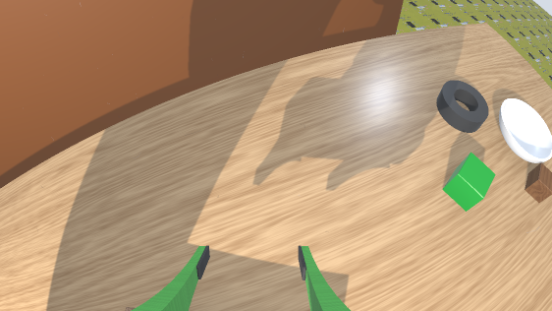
Distance the end effector must still advance to draw level with the point at <248, 259>? Give it in meters. Answer in JSON.

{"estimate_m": 0.043}

Distance the end effector must still advance to draw level with the block at pixel <469, 182>? Give it in meters. Answer in JSON.

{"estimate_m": 0.030}

Distance the end effector must still advance to draw level with the cube at pixel <540, 183>? Give it in meters. Answer in JSON.

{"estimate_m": 0.025}

